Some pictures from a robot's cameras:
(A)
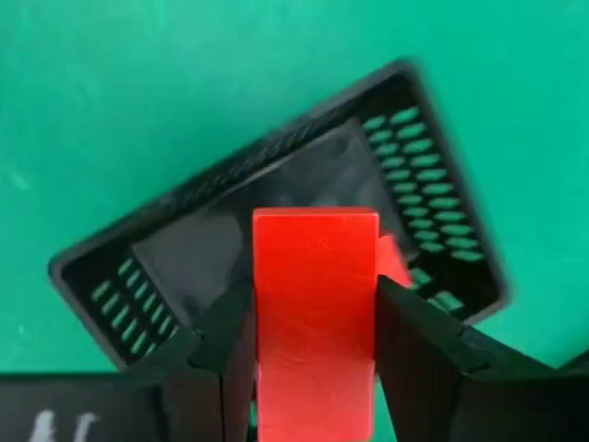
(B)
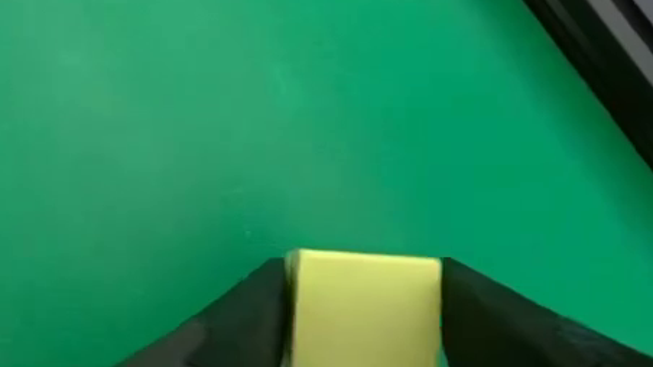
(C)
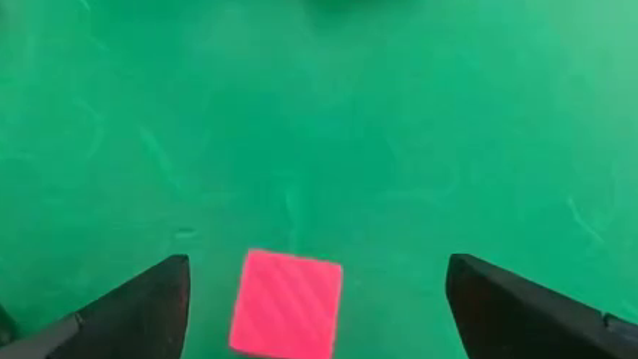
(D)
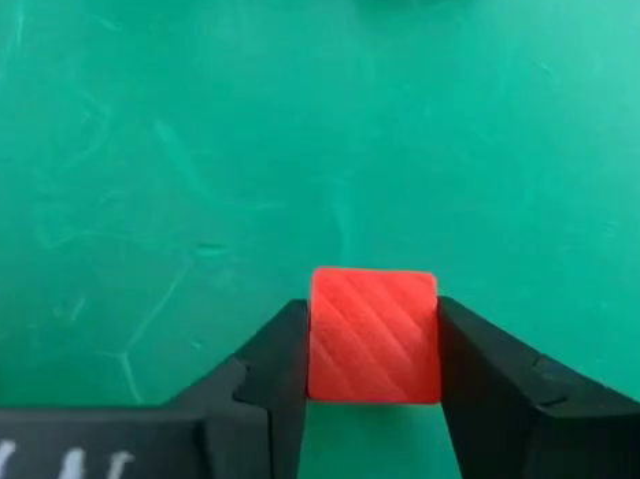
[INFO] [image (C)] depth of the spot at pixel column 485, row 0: 22 centimetres
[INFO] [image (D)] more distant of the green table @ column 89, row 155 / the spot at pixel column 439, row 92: the spot at pixel column 439, row 92
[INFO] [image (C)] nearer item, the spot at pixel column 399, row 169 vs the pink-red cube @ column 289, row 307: the pink-red cube @ column 289, row 307
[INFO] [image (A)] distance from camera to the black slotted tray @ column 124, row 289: 17 centimetres
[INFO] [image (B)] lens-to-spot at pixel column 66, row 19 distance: 12 centimetres
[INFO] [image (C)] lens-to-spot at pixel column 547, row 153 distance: 19 centimetres
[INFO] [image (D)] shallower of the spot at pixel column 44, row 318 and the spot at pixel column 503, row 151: the spot at pixel column 44, row 318
